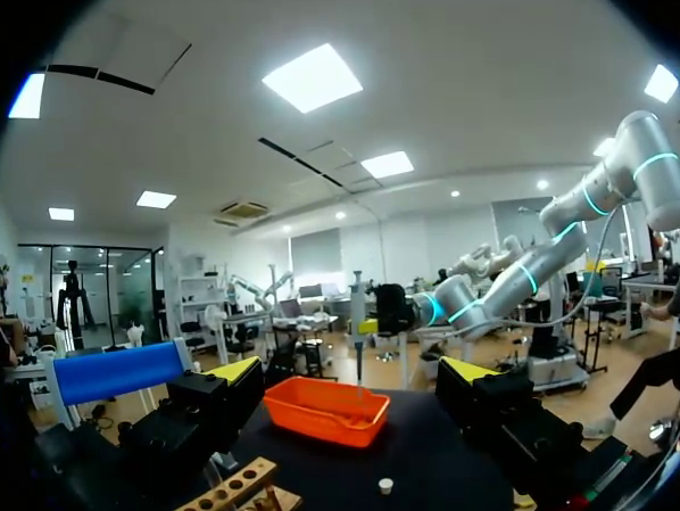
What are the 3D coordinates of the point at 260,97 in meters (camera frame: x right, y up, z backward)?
(-0.662, 1.328, -1.621)

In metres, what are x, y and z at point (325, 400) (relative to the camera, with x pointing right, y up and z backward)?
(-0.041, -0.385, -0.563)

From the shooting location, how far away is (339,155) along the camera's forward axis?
2797mm

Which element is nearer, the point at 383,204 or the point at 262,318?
the point at 262,318

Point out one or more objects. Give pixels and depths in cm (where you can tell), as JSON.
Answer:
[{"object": "orange bin", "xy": [315, 412], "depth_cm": 41.5}, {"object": "stopper", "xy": [384, 484]}]

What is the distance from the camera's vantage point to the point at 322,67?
133.5 centimetres

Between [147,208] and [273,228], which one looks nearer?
[147,208]

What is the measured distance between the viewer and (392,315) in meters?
0.52

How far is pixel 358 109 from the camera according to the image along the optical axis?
6.433 ft

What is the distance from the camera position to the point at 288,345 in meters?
1.14

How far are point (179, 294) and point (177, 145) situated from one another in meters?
2.94

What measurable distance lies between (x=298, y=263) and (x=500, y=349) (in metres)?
5.27

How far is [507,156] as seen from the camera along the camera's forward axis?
264.6 centimetres

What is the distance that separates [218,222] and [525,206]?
646.3 cm

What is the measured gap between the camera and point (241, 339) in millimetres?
2246

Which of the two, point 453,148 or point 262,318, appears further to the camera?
point 262,318

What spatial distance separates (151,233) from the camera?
4.48m

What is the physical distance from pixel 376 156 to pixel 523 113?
1916mm
